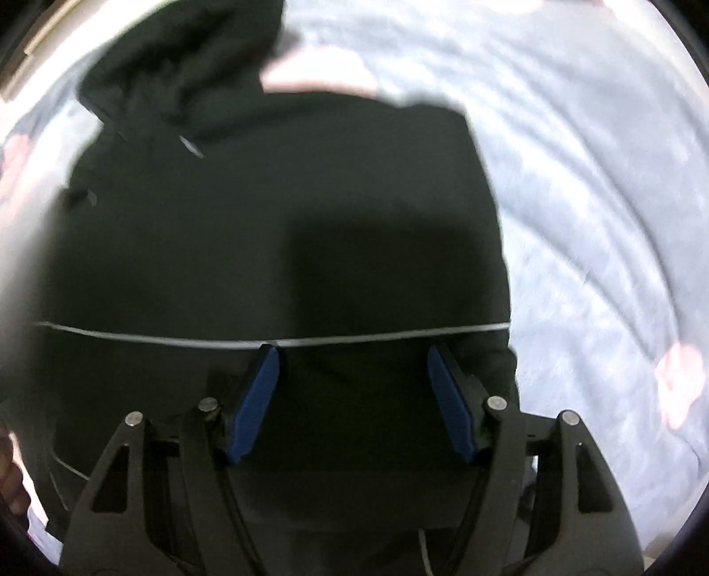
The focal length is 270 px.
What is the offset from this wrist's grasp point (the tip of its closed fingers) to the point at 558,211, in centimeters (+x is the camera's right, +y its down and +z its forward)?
(16.4, -9.5, 3.9)

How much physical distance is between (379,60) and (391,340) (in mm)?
267

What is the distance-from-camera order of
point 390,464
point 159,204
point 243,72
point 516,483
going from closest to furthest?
point 516,483 → point 390,464 → point 159,204 → point 243,72

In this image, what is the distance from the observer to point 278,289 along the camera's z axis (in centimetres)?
11.7

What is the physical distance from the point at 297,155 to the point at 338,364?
0.102 meters

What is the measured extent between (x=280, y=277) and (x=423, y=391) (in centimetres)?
8.0

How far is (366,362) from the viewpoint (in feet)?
0.369

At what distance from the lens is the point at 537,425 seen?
0.211 ft

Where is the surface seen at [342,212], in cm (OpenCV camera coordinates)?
(-0.5, -3.2, 11.9)

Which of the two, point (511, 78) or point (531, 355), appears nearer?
point (531, 355)

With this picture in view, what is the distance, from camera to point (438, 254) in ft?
0.378

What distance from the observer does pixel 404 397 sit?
109 mm

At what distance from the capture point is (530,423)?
2.58 inches

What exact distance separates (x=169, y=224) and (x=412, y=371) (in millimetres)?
147

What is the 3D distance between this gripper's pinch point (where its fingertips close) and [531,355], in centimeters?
10.7

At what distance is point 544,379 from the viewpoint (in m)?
0.131

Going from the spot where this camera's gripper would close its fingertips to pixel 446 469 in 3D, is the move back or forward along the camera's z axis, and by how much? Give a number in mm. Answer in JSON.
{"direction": "back", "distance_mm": 33}

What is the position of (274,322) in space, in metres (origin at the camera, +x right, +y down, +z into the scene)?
(-0.034, 0.017, 0.117)

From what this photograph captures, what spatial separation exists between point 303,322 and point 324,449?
5.8 cm

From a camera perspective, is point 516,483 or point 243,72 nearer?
point 516,483

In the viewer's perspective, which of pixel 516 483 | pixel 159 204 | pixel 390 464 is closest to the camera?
pixel 516 483

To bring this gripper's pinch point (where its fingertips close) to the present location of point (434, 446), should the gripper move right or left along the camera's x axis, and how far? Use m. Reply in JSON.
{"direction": "right", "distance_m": 0.035}

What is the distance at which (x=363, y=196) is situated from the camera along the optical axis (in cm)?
11.9

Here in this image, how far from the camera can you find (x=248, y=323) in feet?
0.388

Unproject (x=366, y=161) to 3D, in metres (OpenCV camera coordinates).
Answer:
(0.007, -0.058, 0.121)

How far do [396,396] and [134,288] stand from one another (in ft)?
0.504
